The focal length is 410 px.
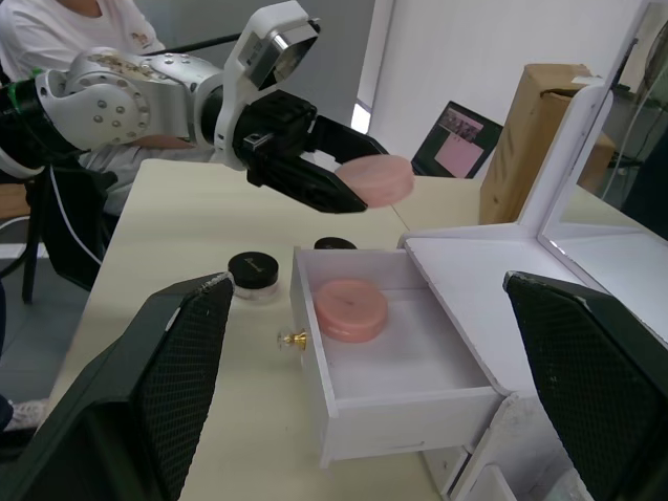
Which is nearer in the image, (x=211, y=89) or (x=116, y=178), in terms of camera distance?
(x=211, y=89)

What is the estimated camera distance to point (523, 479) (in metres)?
0.251

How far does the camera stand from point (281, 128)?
275 millimetres

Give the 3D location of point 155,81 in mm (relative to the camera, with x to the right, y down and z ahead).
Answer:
(-124, -118, 284)

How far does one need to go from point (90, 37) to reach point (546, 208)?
102.2 cm

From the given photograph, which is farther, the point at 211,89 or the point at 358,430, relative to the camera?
the point at 211,89

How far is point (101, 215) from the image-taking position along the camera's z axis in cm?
93.5

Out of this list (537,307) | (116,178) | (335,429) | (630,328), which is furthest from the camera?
(116,178)

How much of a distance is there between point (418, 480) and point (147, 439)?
276 millimetres

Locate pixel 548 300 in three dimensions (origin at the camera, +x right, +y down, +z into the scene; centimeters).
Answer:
(4.5, 1.0, 8.6)

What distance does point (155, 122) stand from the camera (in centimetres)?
29.8

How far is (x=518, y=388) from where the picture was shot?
0.214 metres

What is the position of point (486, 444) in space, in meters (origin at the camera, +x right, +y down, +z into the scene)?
(0.085, 0.108, 0.228)

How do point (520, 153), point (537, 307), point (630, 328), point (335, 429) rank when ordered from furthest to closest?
point (520, 153), point (335, 429), point (537, 307), point (630, 328)

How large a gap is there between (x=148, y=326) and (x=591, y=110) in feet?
1.108

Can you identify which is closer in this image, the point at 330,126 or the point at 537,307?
the point at 537,307

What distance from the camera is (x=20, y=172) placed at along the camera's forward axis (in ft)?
1.037

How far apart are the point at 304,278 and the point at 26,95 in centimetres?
23.2

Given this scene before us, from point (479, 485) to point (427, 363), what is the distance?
7.8 cm

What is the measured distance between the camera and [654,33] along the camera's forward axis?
254mm

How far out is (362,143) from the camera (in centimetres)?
31.4

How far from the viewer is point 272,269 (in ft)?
1.383

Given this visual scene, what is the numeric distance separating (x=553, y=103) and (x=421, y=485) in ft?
1.329
